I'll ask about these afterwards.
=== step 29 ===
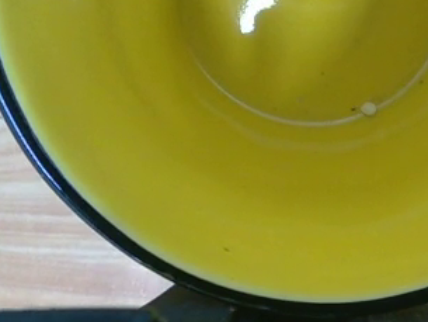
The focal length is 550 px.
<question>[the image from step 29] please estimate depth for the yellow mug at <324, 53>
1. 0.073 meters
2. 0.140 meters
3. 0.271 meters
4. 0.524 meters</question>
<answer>2</answer>
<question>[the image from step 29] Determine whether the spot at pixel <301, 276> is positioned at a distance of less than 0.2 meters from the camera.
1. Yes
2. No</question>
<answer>1</answer>
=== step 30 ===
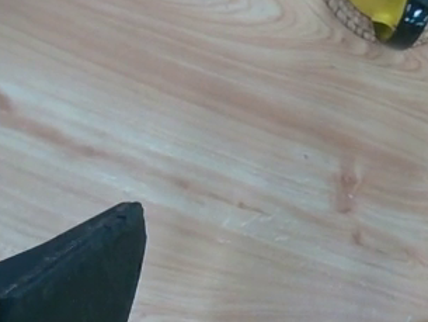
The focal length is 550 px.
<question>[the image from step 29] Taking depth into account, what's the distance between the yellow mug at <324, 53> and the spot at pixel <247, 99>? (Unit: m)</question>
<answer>0.023 meters</answer>
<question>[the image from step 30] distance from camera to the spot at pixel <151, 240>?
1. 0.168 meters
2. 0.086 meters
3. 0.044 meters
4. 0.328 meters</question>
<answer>4</answer>
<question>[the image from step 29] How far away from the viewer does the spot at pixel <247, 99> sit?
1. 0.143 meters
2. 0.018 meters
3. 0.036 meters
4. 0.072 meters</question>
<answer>1</answer>
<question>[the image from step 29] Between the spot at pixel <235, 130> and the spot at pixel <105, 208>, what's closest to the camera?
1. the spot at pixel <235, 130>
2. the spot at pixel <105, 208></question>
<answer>2</answer>
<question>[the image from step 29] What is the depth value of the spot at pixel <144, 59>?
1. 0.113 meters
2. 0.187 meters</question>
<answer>1</answer>
